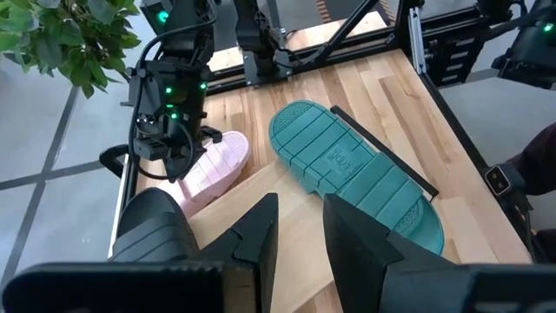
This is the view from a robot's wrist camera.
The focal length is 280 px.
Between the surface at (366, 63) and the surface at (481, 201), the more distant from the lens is the surface at (366, 63).
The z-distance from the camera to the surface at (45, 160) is 2.04 m.
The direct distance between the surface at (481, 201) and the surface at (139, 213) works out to 0.58 m.
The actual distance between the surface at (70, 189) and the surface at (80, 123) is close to 0.61 m.
